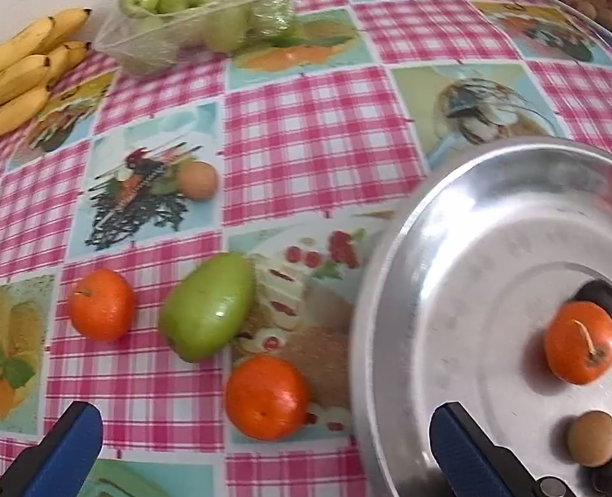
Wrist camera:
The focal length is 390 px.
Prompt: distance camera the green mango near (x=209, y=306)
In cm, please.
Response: 16.9 cm

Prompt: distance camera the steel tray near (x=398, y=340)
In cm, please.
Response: 16.5 cm

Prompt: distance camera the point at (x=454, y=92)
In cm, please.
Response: 25.0 cm

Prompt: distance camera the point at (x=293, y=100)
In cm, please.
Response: 26.7 cm

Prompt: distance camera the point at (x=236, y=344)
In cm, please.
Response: 19.1 cm

